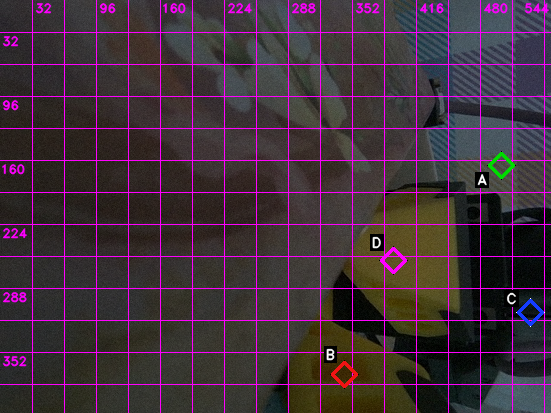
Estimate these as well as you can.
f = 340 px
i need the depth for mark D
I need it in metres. 0.093 meters
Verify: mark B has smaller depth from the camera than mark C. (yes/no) yes
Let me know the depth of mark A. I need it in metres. 0.563 meters
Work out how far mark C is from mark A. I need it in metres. 0.472 meters
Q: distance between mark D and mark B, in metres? 0.037 meters
